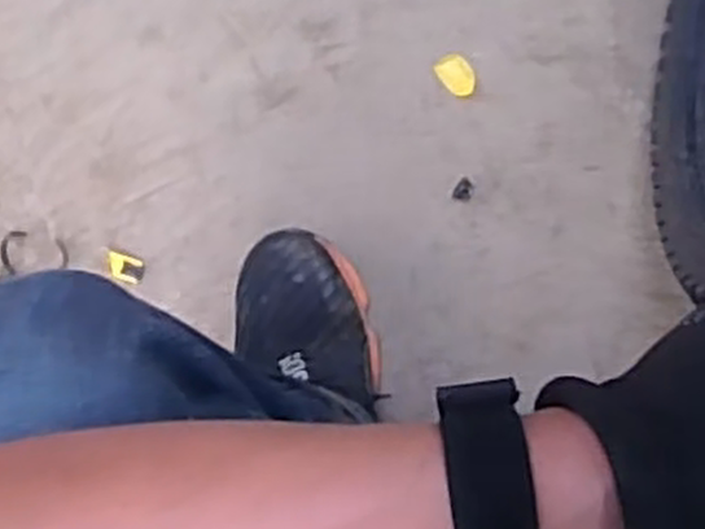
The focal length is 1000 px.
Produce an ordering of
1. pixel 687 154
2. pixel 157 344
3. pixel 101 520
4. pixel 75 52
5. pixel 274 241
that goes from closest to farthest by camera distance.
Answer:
1. pixel 101 520
2. pixel 157 344
3. pixel 687 154
4. pixel 274 241
5. pixel 75 52

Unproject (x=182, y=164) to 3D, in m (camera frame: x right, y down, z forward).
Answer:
(-0.129, -0.076, 0.773)

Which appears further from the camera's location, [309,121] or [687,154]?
[309,121]

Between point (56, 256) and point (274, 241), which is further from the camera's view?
point (56, 256)

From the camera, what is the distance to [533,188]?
28.76 inches

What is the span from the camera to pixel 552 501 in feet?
0.820

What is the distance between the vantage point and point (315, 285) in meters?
0.701

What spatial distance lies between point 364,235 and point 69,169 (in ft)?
0.777

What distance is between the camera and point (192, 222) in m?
0.775

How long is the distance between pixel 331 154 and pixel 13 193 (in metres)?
0.255

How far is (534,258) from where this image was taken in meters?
0.727

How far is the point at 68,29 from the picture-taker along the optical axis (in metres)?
0.789

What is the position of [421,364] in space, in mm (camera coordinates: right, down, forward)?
(52, 75, 745)

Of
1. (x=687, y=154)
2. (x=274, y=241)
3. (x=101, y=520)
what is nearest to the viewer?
(x=101, y=520)

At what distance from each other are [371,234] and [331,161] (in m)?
0.062

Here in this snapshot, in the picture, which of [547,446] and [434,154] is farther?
[434,154]

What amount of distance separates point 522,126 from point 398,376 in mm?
205

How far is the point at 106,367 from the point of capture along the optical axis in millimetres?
308

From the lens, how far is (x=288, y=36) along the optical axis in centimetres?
75.8

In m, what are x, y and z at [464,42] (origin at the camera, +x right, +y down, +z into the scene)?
(0.081, -0.160, 0.733)

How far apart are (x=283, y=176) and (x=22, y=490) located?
1.759ft

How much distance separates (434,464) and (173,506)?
66 millimetres

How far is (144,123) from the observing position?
30.65 inches
